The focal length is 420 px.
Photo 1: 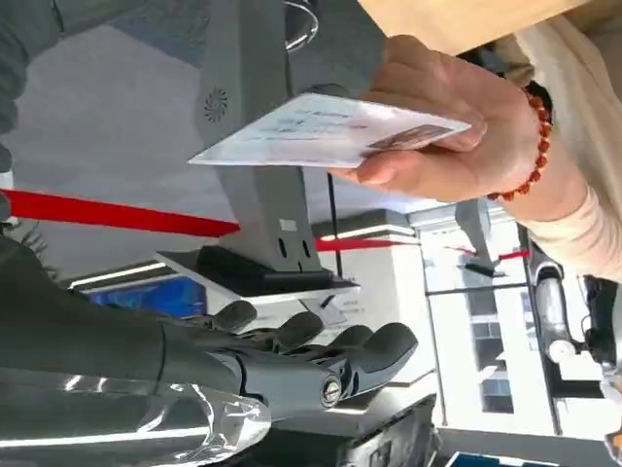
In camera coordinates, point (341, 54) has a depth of six feet.
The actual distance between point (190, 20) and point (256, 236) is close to three feet.
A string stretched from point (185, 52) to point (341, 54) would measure two feet.
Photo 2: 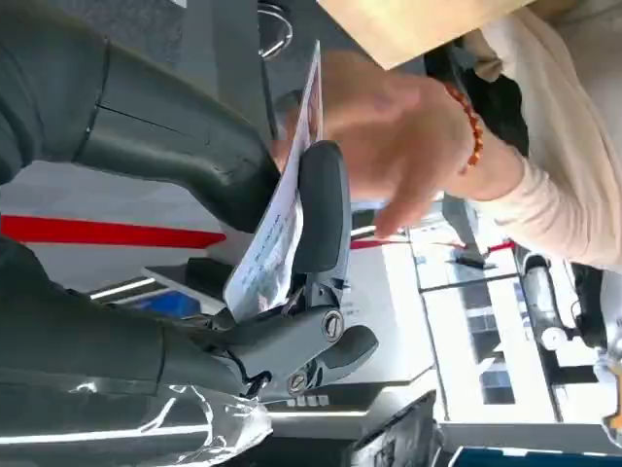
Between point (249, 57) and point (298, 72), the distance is three feet.
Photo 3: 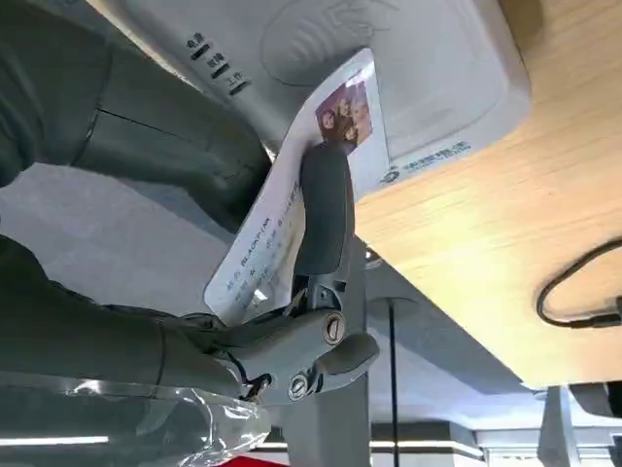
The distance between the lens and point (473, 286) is one foot.
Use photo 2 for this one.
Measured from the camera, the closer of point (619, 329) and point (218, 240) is point (218, 240).
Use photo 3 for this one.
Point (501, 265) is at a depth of one foot.
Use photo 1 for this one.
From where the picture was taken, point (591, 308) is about five feet away.
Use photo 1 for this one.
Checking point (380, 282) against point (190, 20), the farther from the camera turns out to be point (380, 282).
